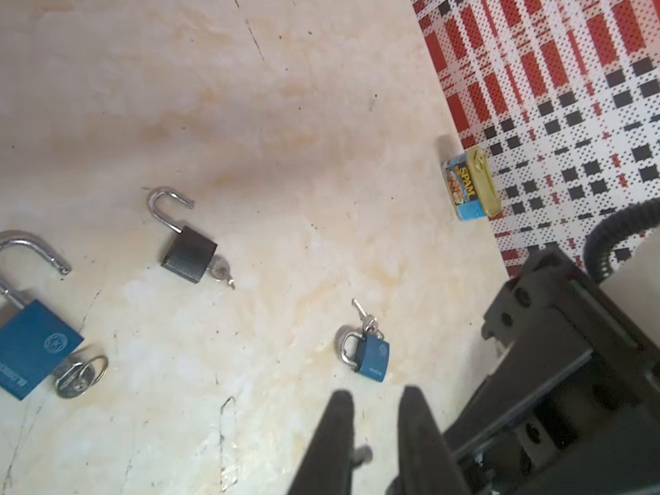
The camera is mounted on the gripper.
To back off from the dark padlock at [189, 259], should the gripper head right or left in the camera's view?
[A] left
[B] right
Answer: B
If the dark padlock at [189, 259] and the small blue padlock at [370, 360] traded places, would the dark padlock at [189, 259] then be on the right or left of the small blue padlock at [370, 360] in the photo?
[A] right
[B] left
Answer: A
